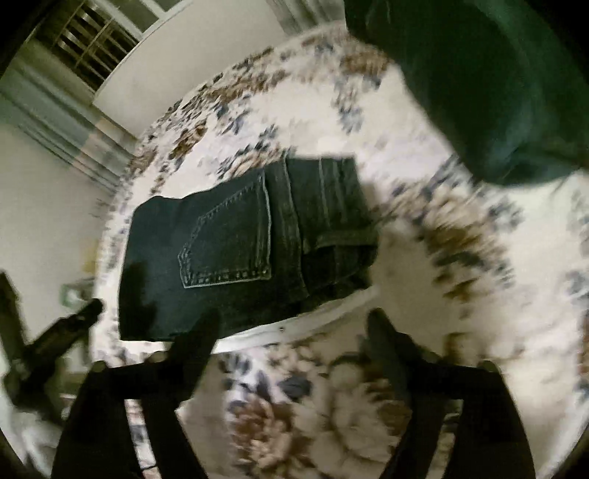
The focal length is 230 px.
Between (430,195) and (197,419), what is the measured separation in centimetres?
37.4

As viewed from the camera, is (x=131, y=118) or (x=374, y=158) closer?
(x=374, y=158)

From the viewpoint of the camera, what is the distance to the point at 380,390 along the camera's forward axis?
0.512ft

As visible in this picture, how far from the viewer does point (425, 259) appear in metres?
0.177

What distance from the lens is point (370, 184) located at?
22.2 cm

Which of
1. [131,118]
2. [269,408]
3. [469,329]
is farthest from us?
[131,118]

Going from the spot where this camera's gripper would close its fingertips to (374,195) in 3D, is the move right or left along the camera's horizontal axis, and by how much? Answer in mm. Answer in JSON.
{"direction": "right", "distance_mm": 82}

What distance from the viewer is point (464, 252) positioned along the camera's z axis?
16.2 centimetres

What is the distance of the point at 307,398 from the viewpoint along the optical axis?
7.05 inches

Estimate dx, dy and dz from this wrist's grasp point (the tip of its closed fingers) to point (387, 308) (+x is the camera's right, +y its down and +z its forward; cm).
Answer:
(8.0, 1.4, 5.0)

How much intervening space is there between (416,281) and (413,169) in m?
0.118

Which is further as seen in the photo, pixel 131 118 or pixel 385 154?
pixel 131 118

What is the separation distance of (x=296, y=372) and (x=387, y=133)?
281 mm

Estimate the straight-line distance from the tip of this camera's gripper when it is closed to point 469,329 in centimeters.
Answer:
15.3

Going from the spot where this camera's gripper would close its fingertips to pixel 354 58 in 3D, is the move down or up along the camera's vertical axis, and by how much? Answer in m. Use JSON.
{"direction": "up", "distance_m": 0.408}

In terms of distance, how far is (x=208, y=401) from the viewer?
214 mm

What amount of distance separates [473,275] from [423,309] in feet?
0.188

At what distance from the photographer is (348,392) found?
0.167m

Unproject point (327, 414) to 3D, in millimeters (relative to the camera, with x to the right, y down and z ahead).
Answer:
(32, 150, 166)

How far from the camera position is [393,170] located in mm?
215

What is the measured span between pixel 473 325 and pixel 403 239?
0.105m

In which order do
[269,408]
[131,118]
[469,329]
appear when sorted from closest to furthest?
[469,329]
[269,408]
[131,118]

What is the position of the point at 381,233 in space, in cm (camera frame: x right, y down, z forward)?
(8.4, -1.5, 20.2)

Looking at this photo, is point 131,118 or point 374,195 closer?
point 374,195

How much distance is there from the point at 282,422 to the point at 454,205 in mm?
271

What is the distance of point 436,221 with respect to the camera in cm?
18.1

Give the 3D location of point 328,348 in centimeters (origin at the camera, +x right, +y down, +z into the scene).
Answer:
(3.2, 8.9, 19.0)
